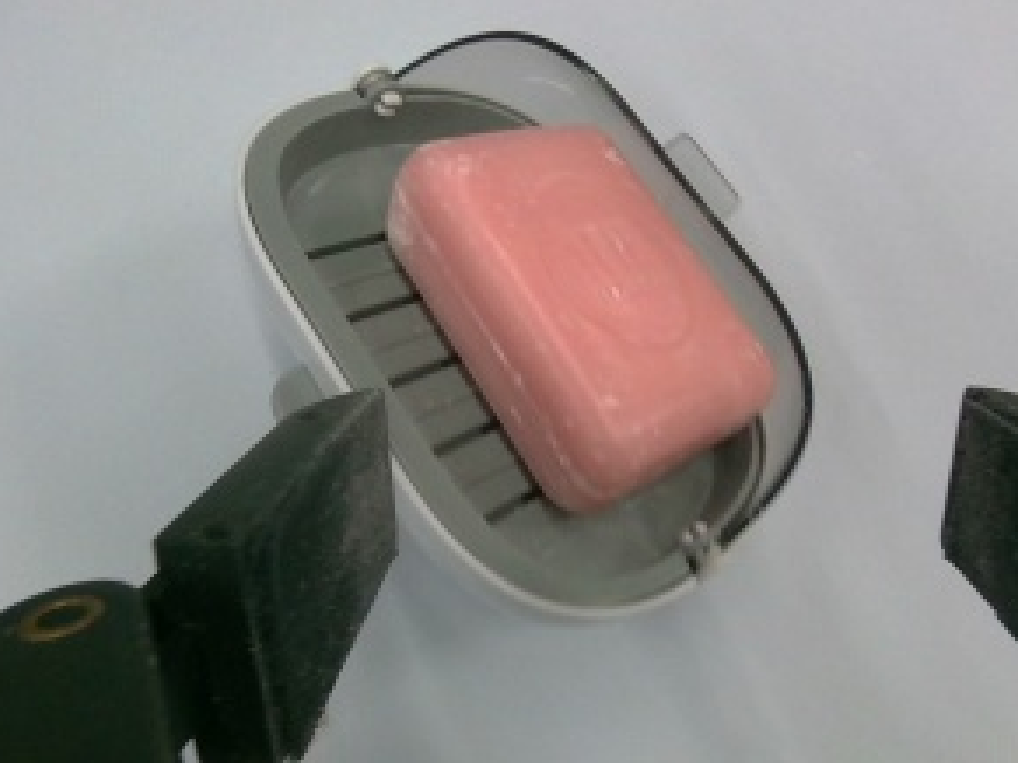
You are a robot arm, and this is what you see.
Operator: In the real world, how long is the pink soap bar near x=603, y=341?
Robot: 7.7 centimetres
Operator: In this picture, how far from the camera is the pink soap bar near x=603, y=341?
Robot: 14.2 centimetres
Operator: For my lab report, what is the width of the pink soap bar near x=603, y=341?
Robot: 5.2 centimetres
